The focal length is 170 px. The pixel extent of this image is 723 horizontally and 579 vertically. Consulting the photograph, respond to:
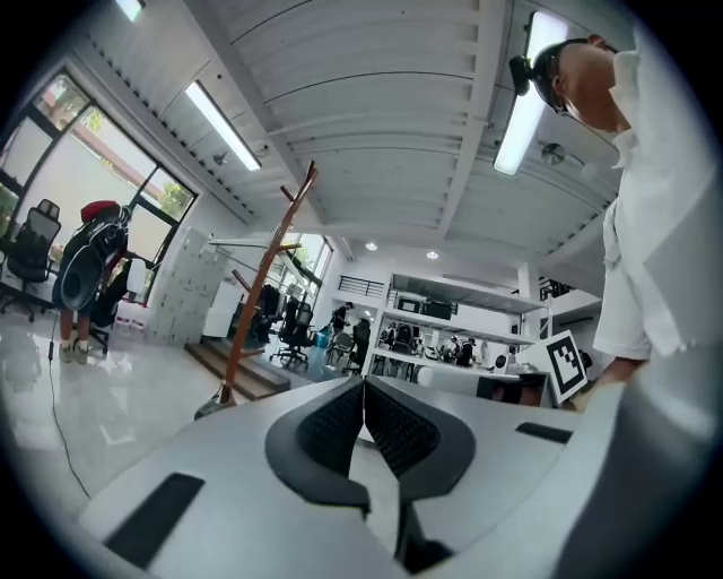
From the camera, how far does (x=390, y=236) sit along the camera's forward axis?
2567 millimetres

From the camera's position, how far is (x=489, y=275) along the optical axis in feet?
19.427

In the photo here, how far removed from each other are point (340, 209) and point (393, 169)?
3.821 feet

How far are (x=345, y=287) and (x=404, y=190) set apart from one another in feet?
19.519

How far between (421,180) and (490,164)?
2.515 feet

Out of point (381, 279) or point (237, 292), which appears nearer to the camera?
point (237, 292)

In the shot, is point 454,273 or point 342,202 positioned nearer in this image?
point 342,202

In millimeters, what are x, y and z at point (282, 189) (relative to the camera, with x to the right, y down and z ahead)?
(-323, -415, 607)

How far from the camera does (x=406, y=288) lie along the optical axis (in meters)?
2.211

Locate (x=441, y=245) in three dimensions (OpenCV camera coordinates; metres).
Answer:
(1.219, -0.673, 2.428)

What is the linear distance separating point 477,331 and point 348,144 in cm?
239.6

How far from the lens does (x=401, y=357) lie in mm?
1527

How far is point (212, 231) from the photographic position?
8.228 ft

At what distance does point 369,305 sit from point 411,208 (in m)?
5.366

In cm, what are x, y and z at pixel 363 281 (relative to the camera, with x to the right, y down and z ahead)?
(7.6, -39.4, 752.2)

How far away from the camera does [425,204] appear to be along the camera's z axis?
6.725ft

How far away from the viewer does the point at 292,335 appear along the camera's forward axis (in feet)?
9.500

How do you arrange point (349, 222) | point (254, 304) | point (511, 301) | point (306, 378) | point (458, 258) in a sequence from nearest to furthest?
point (254, 304) → point (511, 301) → point (306, 378) → point (349, 222) → point (458, 258)

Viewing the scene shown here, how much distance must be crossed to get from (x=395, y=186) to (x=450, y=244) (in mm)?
1180

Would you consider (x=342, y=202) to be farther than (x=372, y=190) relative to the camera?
Yes

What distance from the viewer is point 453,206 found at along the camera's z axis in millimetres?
1711

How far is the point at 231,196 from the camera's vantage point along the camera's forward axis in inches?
102.38

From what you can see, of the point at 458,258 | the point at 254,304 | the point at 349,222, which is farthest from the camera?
the point at 458,258
